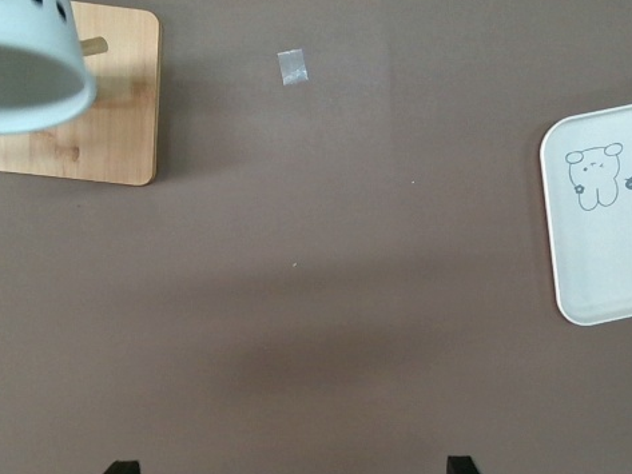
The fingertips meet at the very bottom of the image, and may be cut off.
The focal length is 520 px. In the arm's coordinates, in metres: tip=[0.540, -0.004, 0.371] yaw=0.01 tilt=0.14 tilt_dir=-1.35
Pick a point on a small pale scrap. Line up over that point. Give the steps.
Small pale scrap: at (291, 60)
Spot straight below the gripper: (309, 254)
Offset right in the picture: about -0.012 m
Offset up in the picture: about 0.187 m
Picture right, in the arm's axes = (cos(yaw), sin(yaw)) = (cos(0.01), sin(0.01)) = (1.000, 0.010)
Picture up, in the arm's axes = (-sin(yaw), cos(yaw)) = (-0.010, 1.000)
Move = offset right * picture right + offset up * picture up = -0.012 * (1.000, 0.010) + 0.187 * (-0.010, 1.000) = (-0.014, 0.187) m
Goal = tip + move = (0.540, -0.004) + (-0.014, 0.187) = (0.526, 0.183) m
Length of the move = sqrt((-0.014)^2 + 0.187^2) = 0.188 m
Already lined up (within 0.02 m)? 0.188 >= 0.02, so no
